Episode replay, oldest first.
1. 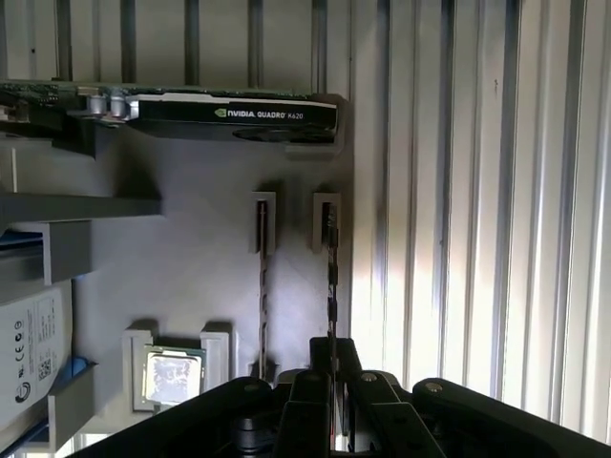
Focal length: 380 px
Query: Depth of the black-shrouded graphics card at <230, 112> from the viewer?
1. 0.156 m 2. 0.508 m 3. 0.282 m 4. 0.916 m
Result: 1.
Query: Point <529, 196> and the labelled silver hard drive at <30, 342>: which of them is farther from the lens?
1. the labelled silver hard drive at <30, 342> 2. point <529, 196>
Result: 2.
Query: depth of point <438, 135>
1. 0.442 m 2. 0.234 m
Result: 2.
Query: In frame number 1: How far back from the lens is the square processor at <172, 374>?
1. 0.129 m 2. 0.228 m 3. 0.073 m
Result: 2.
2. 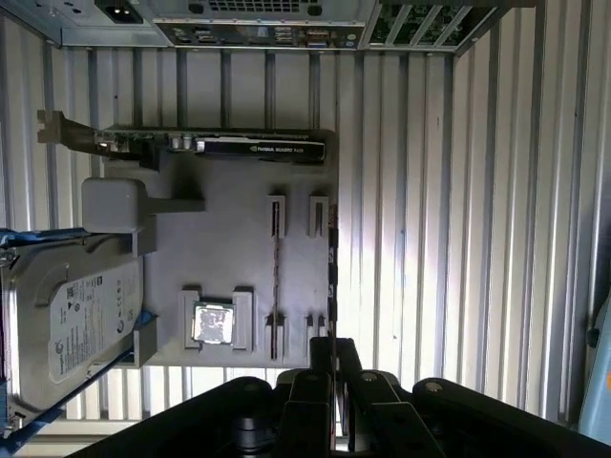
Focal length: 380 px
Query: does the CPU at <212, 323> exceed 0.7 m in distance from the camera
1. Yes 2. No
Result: 2.
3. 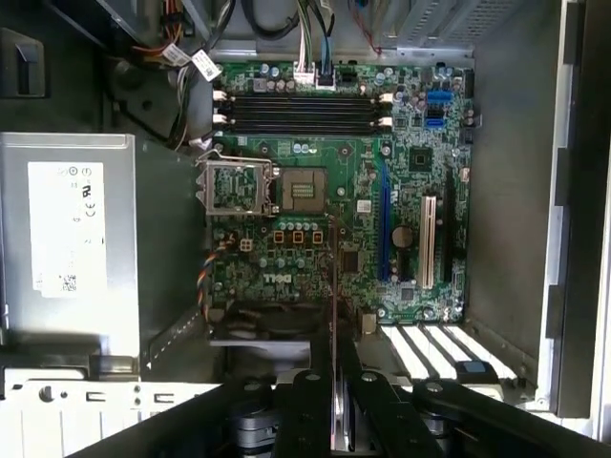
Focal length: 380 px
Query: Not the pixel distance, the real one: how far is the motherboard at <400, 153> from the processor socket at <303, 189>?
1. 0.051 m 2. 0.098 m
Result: 2.
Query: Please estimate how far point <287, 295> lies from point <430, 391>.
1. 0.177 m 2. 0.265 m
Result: 2.
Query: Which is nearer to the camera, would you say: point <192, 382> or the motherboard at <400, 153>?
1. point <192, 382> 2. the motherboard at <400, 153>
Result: 1.
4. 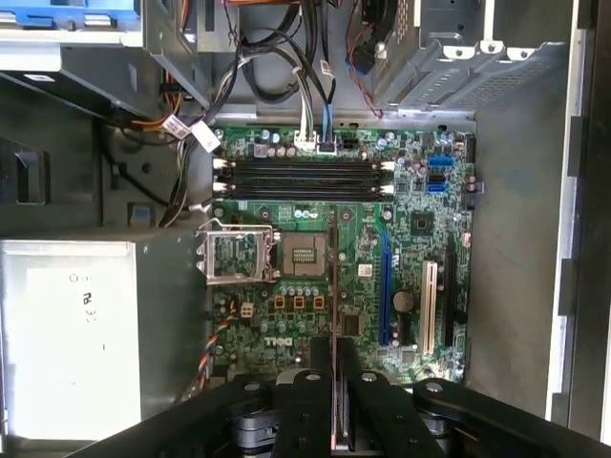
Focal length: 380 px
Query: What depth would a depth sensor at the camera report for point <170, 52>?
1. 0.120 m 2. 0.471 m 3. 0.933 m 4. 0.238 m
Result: 4.
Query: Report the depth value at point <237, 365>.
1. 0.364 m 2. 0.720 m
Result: 1.
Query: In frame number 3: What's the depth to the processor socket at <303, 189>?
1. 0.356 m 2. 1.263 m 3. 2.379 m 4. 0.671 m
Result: 1.
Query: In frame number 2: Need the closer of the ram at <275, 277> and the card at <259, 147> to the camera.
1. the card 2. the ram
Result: 1.
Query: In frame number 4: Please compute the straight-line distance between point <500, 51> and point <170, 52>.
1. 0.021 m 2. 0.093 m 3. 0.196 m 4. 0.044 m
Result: 3.
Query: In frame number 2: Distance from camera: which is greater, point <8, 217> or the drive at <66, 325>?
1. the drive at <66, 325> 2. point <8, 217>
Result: 2.
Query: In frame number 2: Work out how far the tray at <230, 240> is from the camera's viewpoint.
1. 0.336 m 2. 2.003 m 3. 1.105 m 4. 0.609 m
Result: 1.
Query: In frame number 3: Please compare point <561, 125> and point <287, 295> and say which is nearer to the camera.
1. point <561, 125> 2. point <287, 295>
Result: 1.
